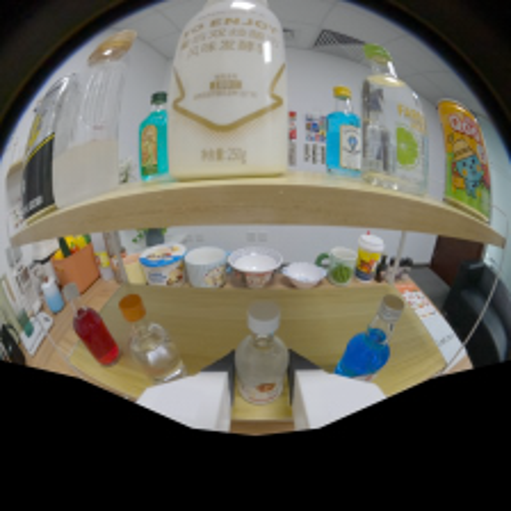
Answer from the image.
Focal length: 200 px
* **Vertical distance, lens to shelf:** 173 millimetres
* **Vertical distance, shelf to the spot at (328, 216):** 161 millimetres
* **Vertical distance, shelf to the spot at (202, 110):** 195 millimetres
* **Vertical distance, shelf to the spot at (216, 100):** 198 millimetres
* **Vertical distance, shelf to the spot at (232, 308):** 0 millimetres
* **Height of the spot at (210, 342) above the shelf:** 0 millimetres
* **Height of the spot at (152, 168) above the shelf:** 181 millimetres
